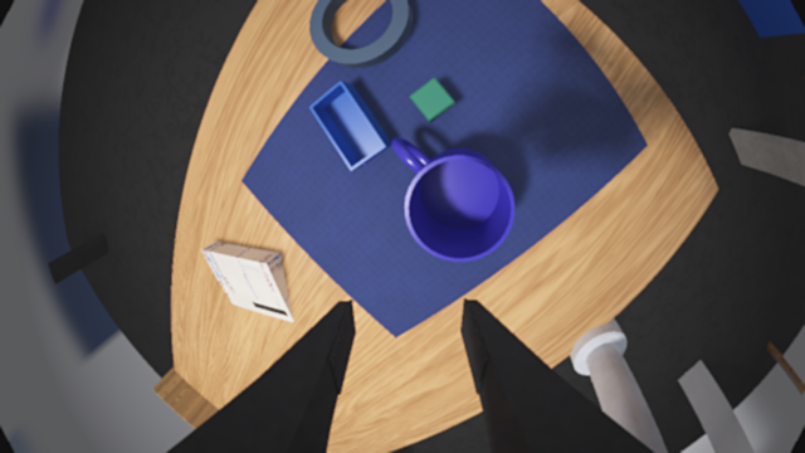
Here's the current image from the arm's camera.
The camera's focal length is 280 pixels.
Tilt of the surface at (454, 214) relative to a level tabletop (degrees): 0
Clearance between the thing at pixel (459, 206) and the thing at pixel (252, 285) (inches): 8.3
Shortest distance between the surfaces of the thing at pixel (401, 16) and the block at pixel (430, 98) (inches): 2.0
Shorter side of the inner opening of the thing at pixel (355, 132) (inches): 1.5
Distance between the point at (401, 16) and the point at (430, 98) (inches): 3.6
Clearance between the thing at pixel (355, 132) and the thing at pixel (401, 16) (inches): 0.7
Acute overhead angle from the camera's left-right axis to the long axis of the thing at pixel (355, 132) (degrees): 57
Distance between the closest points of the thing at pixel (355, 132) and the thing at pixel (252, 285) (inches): 6.9
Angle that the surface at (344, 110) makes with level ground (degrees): 0
